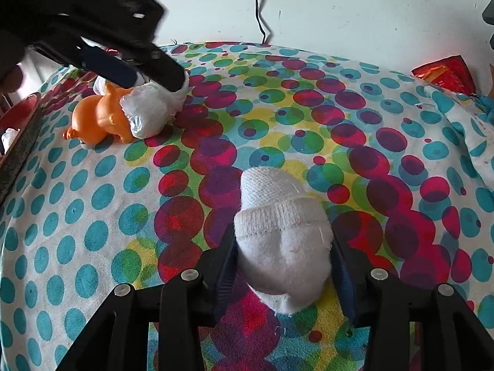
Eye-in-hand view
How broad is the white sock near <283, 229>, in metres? 0.040 metres
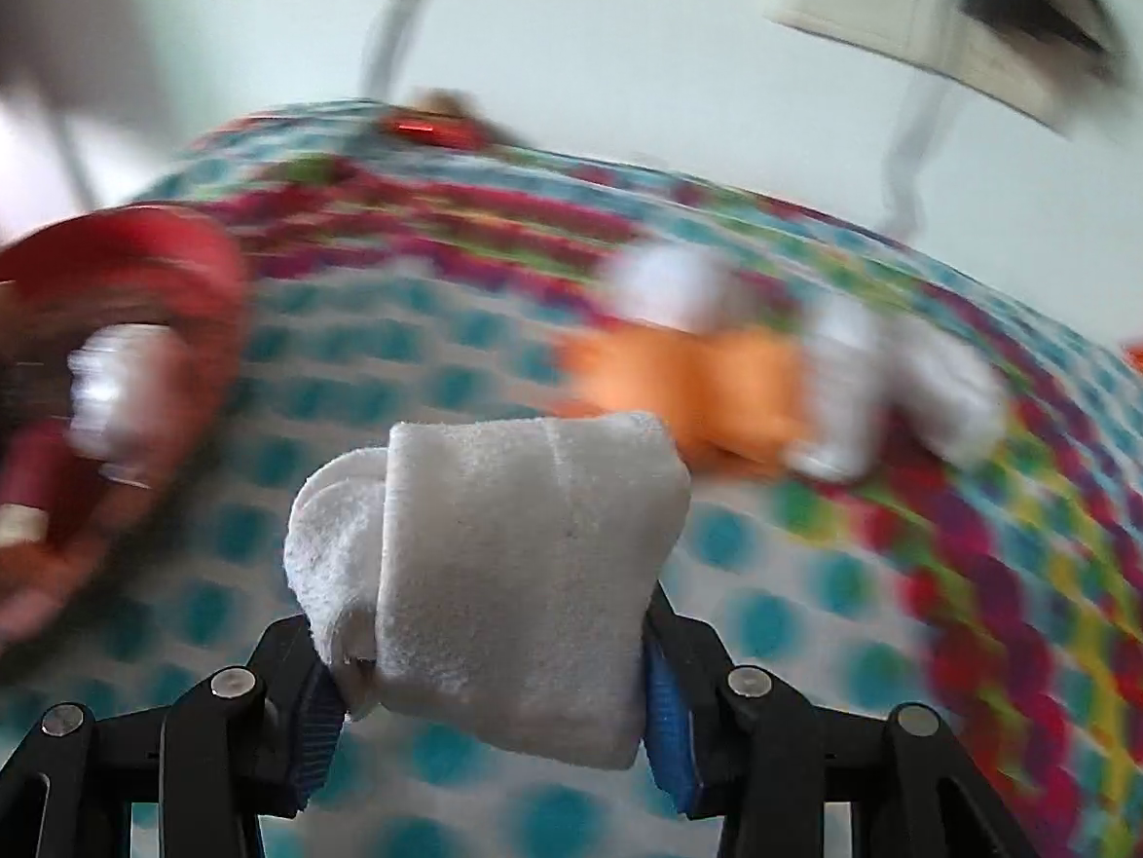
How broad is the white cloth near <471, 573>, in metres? 0.061 metres
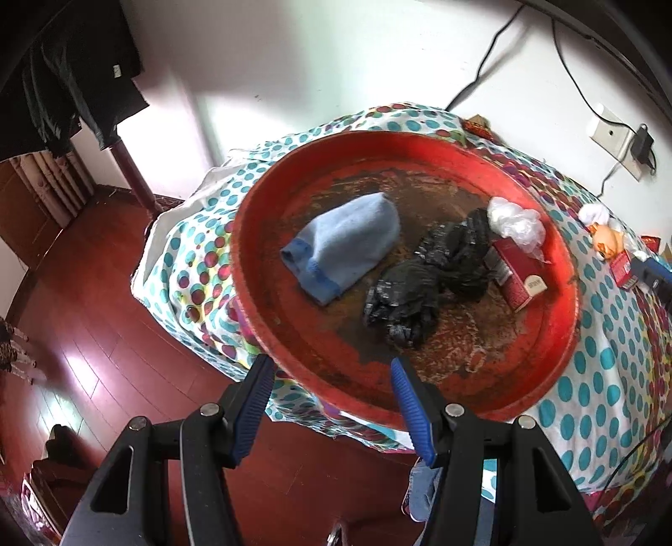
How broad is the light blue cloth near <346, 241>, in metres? 0.058 metres
